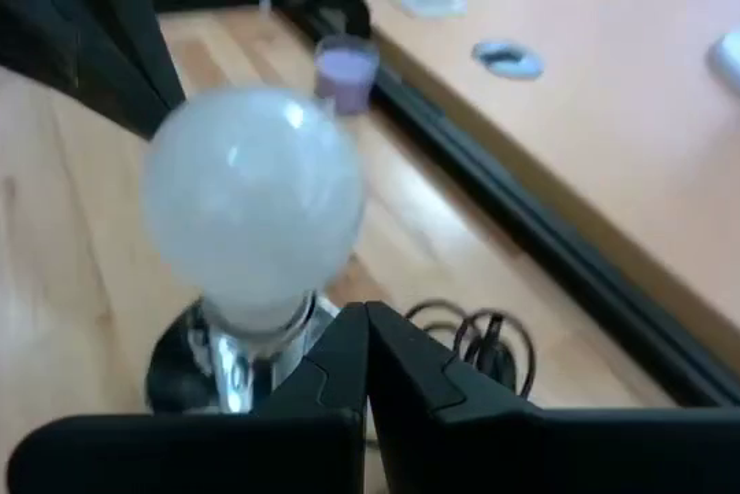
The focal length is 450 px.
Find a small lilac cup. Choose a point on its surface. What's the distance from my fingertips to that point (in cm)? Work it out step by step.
Where the fingertips would meet: at (379, 324), depth ≈ 10.9 cm
Small lilac cup: at (346, 54), depth ≈ 36.5 cm
Ahead = object depth − fingertip depth = 36.5 − 10.9 = 25.6 cm
Right of the fingertips ≈ -0.2 cm
Down from the fingertips ≈ -17.7 cm
Total distance = √(ahead² + right² + down²) = √(25.6² + (-0.2)² + (-17.7)²) = 31.1 cm
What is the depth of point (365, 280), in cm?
26.1
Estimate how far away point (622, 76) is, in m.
0.468
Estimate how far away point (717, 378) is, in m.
0.224
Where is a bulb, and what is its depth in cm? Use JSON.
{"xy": [251, 192], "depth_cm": 11.0}
